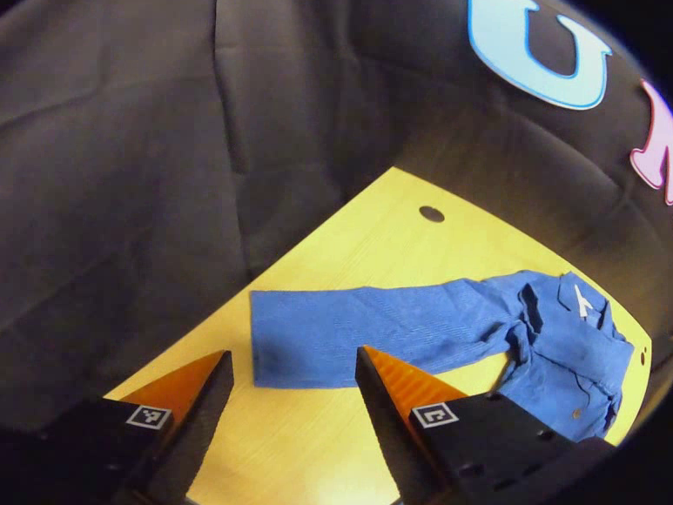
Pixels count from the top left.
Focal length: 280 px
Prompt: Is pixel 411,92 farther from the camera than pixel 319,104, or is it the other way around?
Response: pixel 319,104

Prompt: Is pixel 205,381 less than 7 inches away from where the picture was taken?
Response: yes

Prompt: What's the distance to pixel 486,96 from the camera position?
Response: about 14.9 inches

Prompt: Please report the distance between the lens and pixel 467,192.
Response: about 21.5 inches

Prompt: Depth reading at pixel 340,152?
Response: about 25.0 inches

